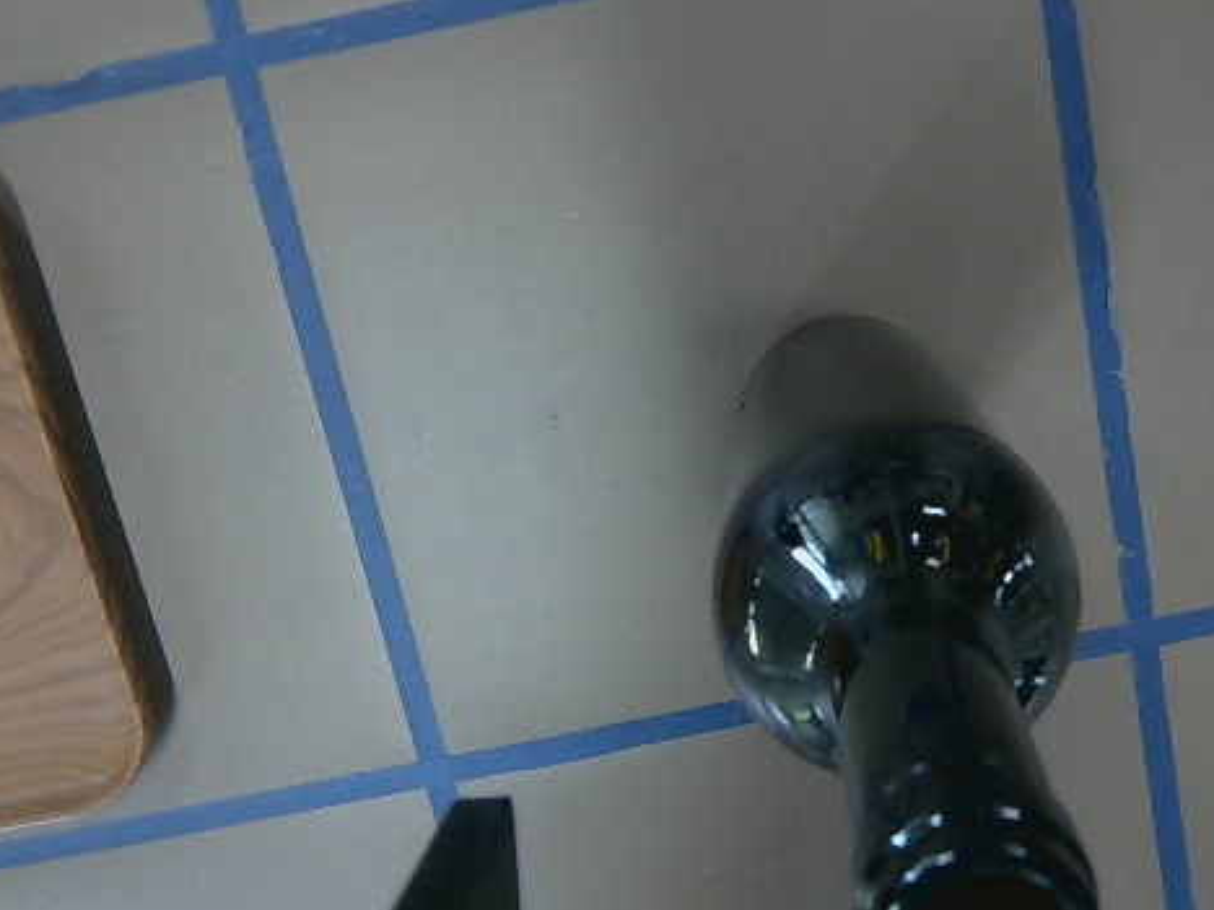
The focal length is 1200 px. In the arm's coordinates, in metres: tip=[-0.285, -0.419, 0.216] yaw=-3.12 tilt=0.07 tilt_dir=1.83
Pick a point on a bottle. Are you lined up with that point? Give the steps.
Bottle: pixel (896, 592)
Spot straight below the gripper: (865, 827)
Gap right in the picture ≈ 0.009 m
Gap up in the picture ≈ 0.015 m
Picture right, in the arm's axes = (cos(yaw), sin(yaw)) = (cos(-3.12), sin(-3.12)) = (-1.000, -0.022)
Picture up, in the arm's axes = (-sin(yaw), cos(yaw)) = (0.022, -1.000)
Move = gap right × picture right + gap up × picture up = 0.009 × (-1.000, -0.022) + 0.015 × (0.022, -1.000) = (-0.009, -0.015) m
New position = tip + move = (-0.285, -0.419) + (-0.009, -0.015) = (-0.294, -0.434) m
Length of the move = √((-0.009)² + (-0.015)²) = 0.017 m
Lined up (within 0.02 m)? 0.017 < 0.02, so yes
